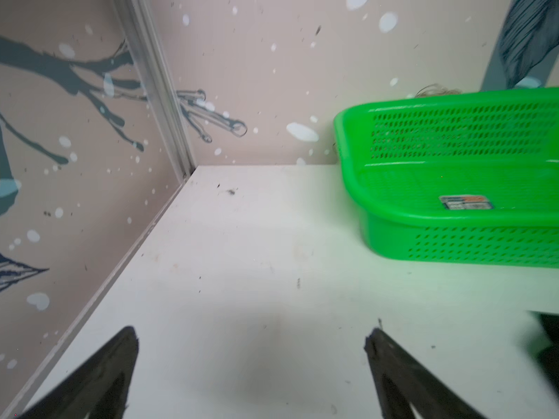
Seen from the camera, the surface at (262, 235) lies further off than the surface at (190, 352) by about 11.1 centimetres.
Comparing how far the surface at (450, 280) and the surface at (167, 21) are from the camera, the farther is the surface at (167, 21).
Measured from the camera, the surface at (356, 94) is 42.3 centimetres away.
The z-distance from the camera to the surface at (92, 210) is 32.4 centimetres.
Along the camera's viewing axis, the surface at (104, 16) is 33.1 centimetres out.
